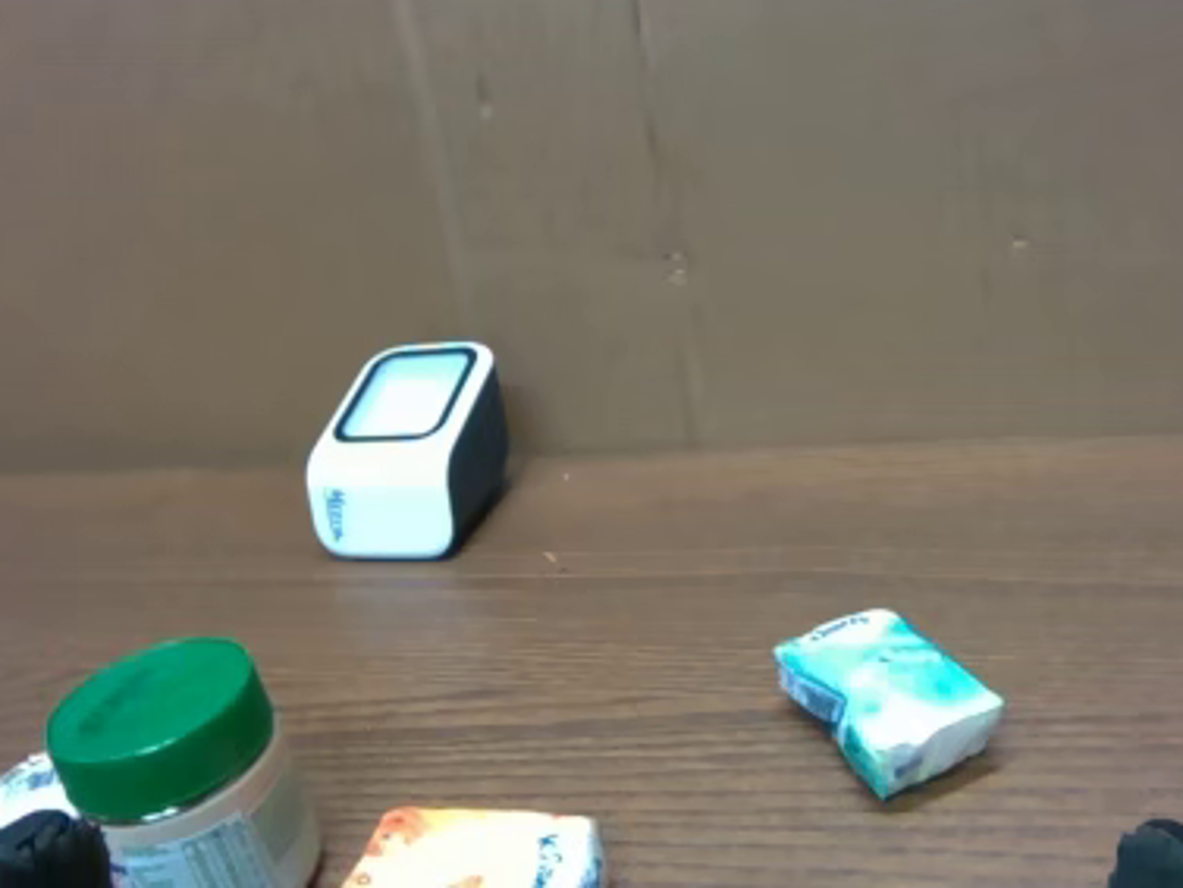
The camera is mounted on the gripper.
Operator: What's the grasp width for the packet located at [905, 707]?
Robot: 7.2cm
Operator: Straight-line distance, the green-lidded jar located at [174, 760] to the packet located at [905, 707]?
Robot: 23.5cm
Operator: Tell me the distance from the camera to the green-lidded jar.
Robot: 30.6cm
